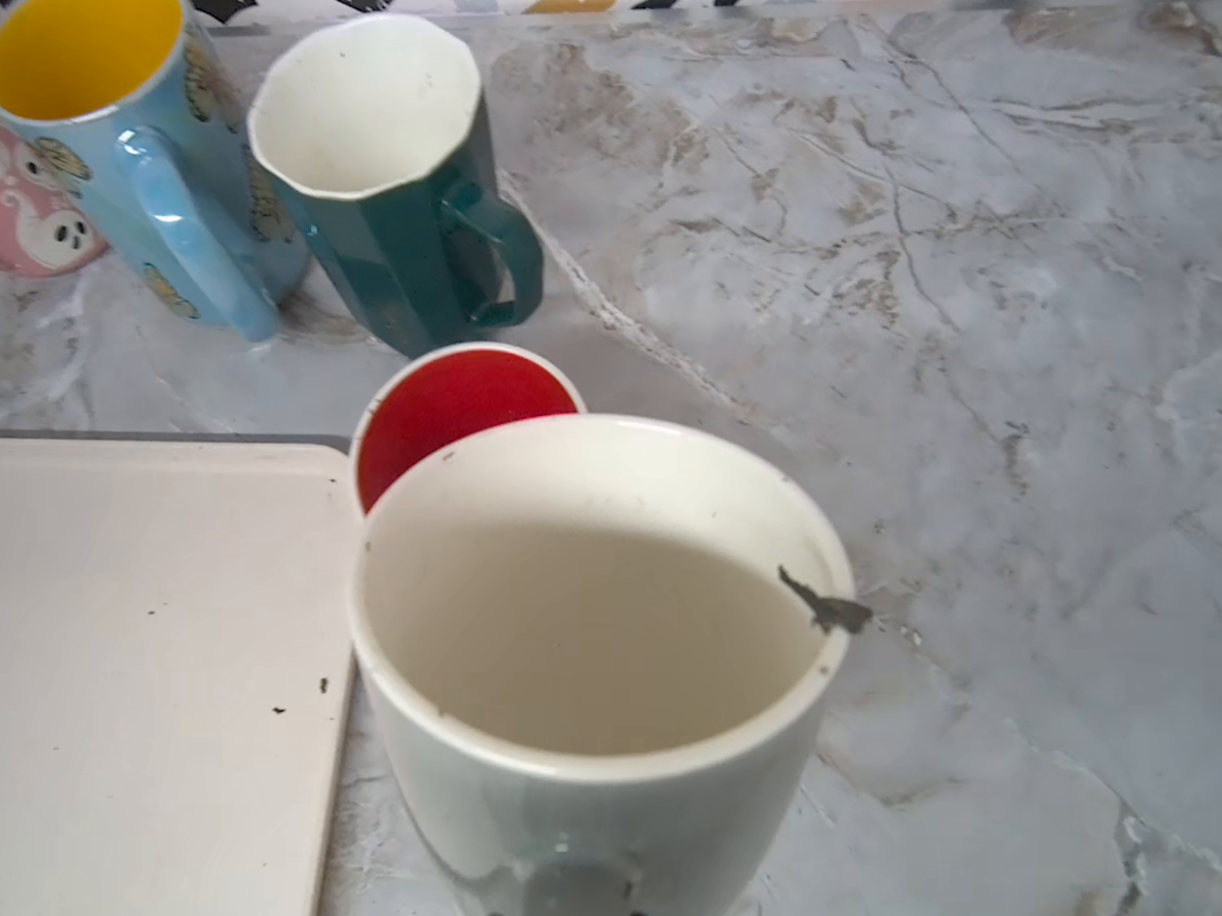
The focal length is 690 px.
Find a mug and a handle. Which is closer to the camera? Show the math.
Mug: at (366, 121), depth ≈ 27.6 cm
Handle: at (474, 206), depth ≈ 24.2 cm
Compare the depths: 24.2 < 27.6
Closer: handle
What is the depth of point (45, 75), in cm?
28.3
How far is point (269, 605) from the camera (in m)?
0.305
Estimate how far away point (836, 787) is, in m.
0.265
